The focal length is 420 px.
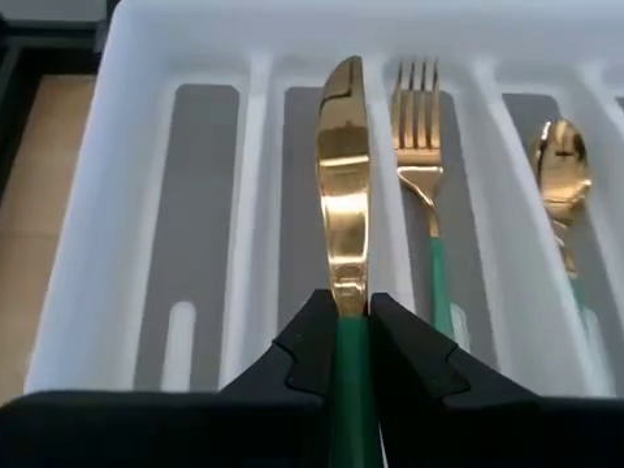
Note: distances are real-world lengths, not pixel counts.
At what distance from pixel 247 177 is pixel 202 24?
0.278ft

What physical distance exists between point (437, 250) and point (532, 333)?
0.051 meters

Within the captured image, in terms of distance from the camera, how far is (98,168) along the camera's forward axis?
0.520 ft

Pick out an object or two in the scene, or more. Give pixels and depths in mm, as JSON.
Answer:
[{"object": "knife", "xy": [345, 183], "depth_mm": 105}, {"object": "fork", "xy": [424, 170], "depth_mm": 205}, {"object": "spoon", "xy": [563, 183], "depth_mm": 192}]

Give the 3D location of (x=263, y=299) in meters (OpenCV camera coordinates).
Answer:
(-0.020, 0.027, 0.172)

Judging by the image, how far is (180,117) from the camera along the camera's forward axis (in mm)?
208

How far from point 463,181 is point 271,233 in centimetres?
10.1

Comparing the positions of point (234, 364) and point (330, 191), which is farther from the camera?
point (234, 364)

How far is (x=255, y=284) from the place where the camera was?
0.168m

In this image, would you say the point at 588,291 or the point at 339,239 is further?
the point at 588,291

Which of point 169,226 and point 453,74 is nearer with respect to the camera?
point 169,226

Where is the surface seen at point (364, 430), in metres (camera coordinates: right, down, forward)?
(0.009, 0.035, 0.075)

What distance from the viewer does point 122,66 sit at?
0.181 meters

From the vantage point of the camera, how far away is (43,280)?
187 mm

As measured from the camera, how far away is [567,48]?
8.59 inches

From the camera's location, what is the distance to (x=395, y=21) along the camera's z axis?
207 mm

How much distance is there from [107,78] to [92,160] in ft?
0.129

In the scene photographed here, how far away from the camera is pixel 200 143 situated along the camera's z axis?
0.674 ft
